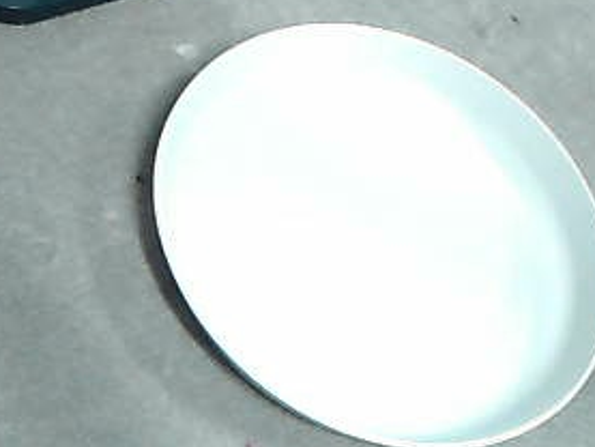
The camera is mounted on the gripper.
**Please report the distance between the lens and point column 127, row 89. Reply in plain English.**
Estimated at 39.0 cm.

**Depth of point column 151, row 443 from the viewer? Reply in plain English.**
31.9 cm.

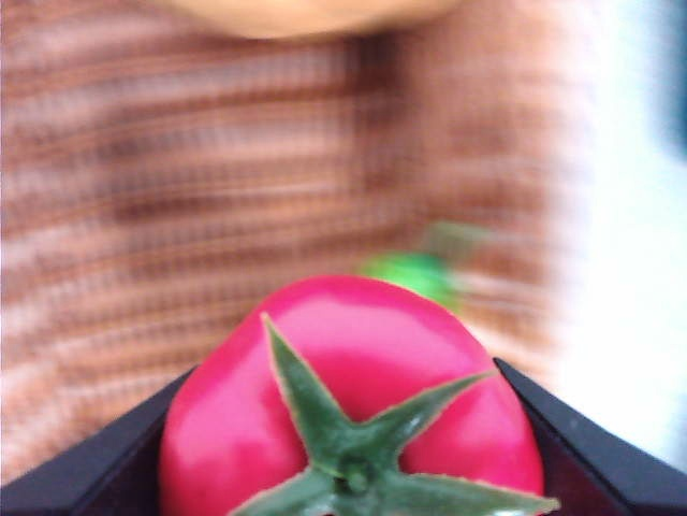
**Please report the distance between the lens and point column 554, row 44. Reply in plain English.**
Estimated at 12.3 cm.

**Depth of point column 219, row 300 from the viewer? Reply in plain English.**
18.6 cm.

